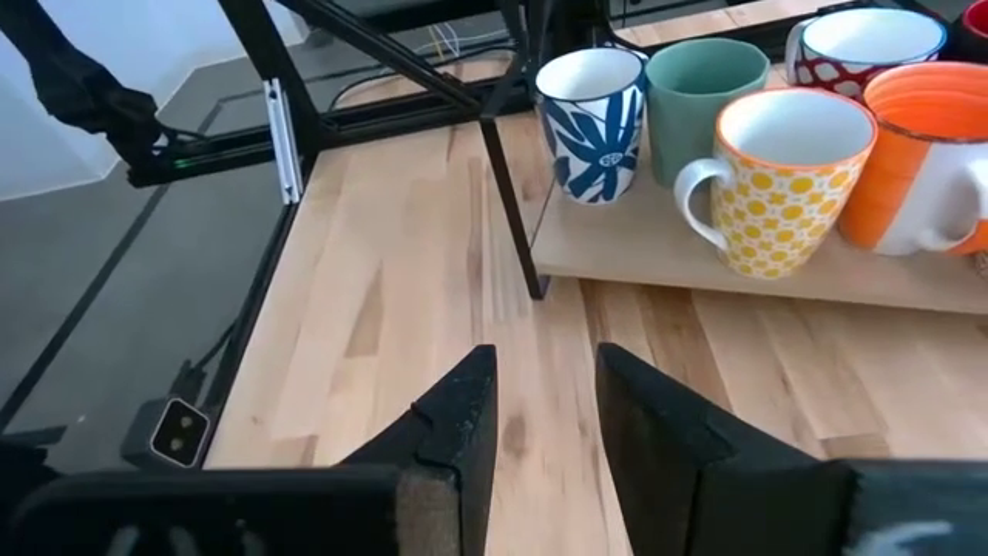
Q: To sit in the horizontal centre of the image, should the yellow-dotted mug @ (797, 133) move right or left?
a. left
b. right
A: a. left
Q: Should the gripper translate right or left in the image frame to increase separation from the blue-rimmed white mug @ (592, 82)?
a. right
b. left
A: b. left
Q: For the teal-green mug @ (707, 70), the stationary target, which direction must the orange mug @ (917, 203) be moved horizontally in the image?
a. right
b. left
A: b. left
